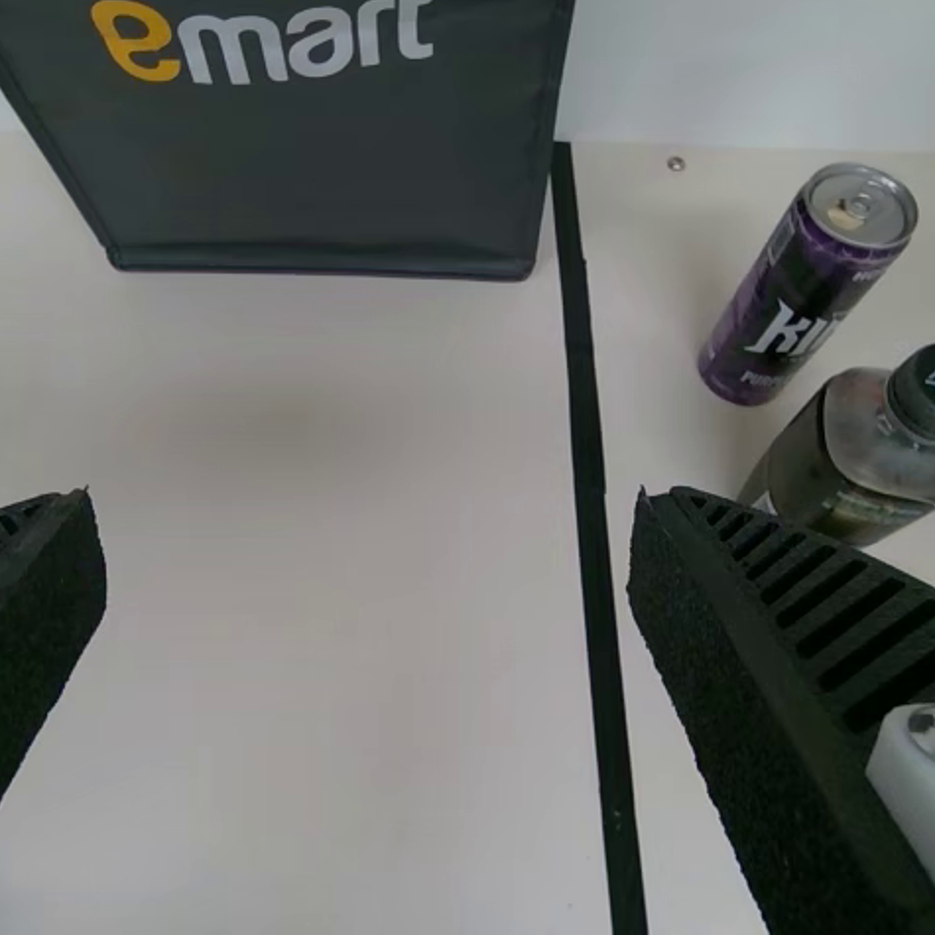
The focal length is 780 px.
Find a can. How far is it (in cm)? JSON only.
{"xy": [806, 286], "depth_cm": 39.3}
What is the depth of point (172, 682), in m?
0.420
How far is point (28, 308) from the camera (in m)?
0.522
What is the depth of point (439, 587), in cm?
44.5
